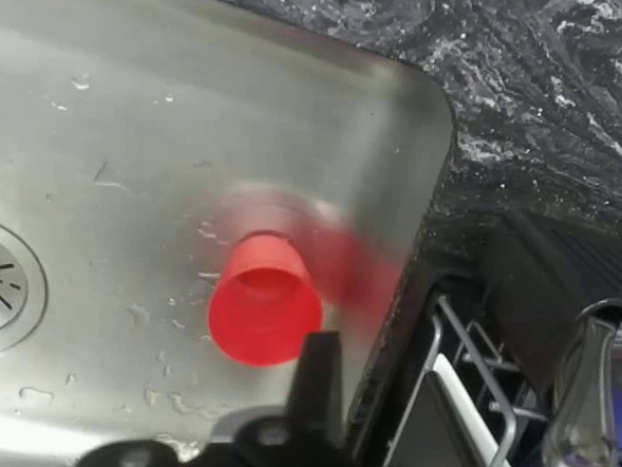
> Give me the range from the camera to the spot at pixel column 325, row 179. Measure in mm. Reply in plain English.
The camera sees the spot at pixel column 325, row 179 at a depth of 582 millimetres.
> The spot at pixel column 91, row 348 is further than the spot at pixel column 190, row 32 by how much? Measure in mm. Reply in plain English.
Relative to the spot at pixel column 190, row 32, the spot at pixel column 91, row 348 is further back by 84 millimetres.
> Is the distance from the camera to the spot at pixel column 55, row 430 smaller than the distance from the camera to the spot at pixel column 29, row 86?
no
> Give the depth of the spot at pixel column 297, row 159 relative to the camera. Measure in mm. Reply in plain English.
The estimated depth of the spot at pixel column 297, row 159 from the camera is 575 millimetres.
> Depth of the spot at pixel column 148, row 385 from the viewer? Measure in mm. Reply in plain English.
The photo places the spot at pixel column 148, row 385 at a depth of 636 millimetres.
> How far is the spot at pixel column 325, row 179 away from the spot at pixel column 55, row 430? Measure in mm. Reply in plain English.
Measured in 3D, the distance from the spot at pixel column 325, row 179 to the spot at pixel column 55, row 430 is 292 millimetres.
